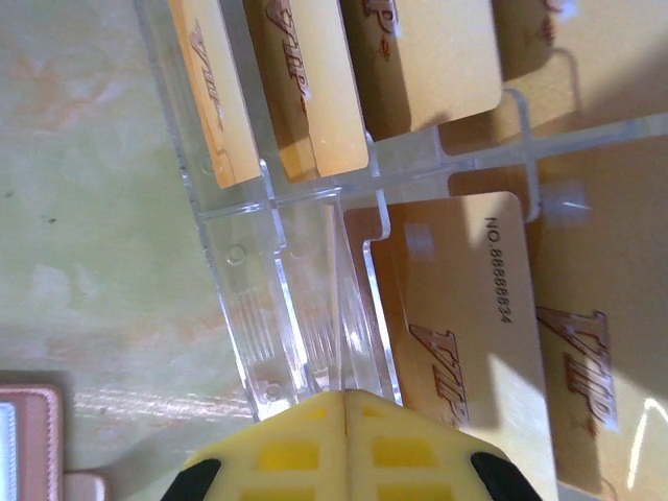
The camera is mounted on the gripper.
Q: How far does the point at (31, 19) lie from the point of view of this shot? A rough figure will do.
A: 14 cm.
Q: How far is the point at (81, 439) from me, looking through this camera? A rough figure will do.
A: 17 cm.
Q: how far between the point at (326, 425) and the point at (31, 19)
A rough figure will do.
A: 17 cm.
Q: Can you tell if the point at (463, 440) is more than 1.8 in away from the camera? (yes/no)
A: Yes.
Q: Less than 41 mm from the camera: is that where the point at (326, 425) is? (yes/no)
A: No.
